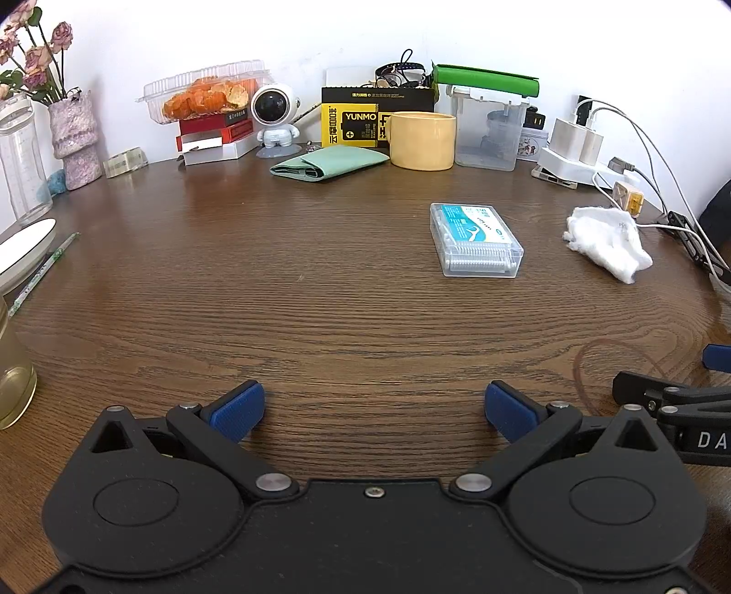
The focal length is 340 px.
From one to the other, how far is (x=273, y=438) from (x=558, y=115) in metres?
0.736

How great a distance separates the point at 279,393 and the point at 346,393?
0.107 ft

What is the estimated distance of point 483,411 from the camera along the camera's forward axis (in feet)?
0.487

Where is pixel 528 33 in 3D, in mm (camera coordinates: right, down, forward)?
(302, -513, 445)

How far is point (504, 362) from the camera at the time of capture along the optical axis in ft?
0.568

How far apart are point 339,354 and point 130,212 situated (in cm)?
39.7

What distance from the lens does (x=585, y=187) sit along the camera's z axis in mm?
445

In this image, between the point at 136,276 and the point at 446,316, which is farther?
the point at 136,276

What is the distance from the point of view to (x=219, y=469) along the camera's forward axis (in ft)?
0.201

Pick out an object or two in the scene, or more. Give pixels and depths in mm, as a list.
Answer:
- folded green cloth (329, 165): 402 mm
- yellow cup (422, 139): 420 mm
- green lid (487, 79): 387 mm

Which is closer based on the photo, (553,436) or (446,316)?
(553,436)

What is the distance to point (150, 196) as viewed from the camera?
1.364 ft

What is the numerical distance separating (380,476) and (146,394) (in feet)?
0.428

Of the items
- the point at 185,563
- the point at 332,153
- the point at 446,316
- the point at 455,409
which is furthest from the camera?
the point at 332,153

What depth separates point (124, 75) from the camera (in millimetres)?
487

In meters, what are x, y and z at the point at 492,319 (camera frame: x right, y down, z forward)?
(0.075, 0.012, 0.201)

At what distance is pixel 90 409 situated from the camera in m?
0.136

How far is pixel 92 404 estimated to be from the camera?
0.455ft
